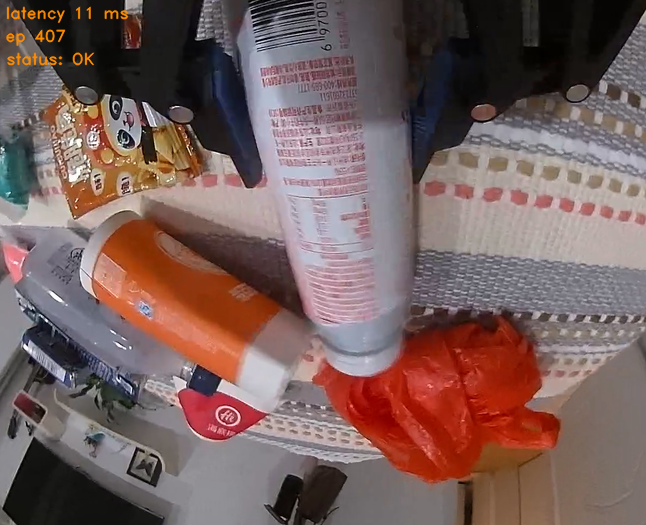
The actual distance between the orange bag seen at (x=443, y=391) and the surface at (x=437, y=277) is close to 54 millimeters.
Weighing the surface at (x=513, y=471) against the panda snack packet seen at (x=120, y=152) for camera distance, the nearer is the panda snack packet seen at (x=120, y=152).
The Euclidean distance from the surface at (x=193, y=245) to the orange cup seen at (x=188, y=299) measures 58 millimeters.
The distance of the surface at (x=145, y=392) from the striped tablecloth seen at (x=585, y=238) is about 2073 millimeters.
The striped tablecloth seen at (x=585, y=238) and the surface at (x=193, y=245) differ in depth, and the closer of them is the striped tablecloth seen at (x=585, y=238).
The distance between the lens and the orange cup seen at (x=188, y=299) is 122 millimeters.
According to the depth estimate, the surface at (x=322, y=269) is 109 millimeters from the camera.
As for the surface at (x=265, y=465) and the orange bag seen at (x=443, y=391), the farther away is the surface at (x=265, y=465).
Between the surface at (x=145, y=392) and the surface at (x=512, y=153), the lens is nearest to the surface at (x=512, y=153).
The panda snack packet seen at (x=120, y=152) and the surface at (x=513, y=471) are 3337 millimeters apart.
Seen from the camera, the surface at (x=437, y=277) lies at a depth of 152 millimeters.
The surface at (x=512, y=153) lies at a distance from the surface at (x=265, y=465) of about 1668 millimeters.
